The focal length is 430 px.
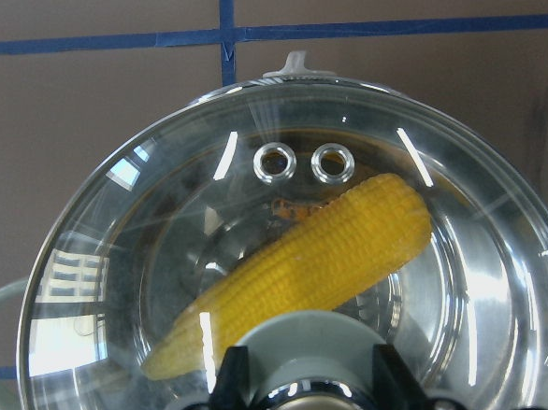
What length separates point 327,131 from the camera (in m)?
0.213

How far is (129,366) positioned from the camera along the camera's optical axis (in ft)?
0.771

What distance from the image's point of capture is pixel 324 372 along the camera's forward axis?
0.134 m

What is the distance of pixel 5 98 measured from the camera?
309 millimetres

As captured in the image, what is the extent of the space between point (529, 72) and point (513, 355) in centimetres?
20.3

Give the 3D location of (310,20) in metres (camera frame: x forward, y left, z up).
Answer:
(0.302, -0.026, 0.129)

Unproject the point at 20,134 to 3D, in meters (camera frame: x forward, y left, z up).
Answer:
(0.311, 0.181, 0.050)

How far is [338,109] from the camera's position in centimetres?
19.8

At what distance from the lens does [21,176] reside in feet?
1.028

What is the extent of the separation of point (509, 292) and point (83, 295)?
0.208 meters

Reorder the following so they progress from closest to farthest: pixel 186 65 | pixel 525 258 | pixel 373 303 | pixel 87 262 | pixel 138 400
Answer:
pixel 525 258, pixel 87 262, pixel 138 400, pixel 373 303, pixel 186 65

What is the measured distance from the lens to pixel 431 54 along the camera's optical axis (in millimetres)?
303

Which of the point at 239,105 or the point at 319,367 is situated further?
the point at 239,105

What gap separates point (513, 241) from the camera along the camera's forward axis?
7.63 inches

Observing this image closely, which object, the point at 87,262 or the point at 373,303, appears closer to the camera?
the point at 87,262

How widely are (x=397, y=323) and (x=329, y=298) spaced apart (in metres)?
0.067

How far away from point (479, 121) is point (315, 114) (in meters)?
0.164
